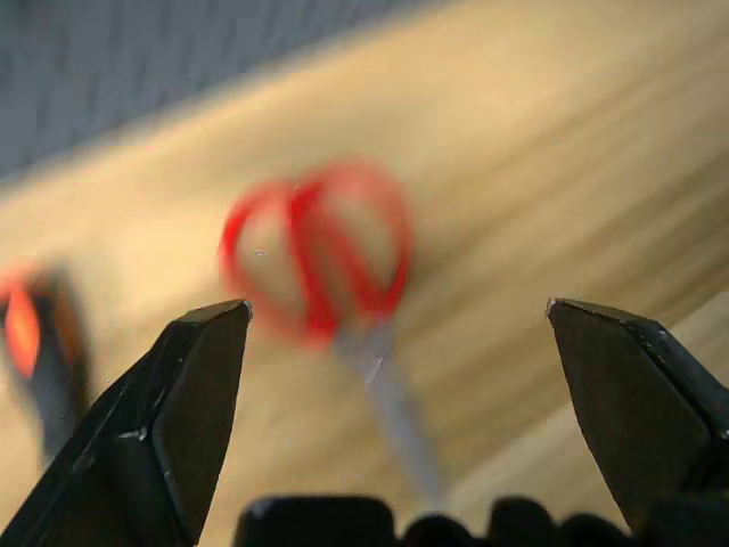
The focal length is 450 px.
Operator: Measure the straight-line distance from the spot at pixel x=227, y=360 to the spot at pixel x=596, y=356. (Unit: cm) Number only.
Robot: 7.2
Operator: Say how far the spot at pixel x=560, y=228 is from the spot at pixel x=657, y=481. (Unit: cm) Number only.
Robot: 16.9
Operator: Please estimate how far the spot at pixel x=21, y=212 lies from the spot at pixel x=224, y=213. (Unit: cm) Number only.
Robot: 10.6
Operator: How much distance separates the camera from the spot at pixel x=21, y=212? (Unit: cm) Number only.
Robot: 22.8
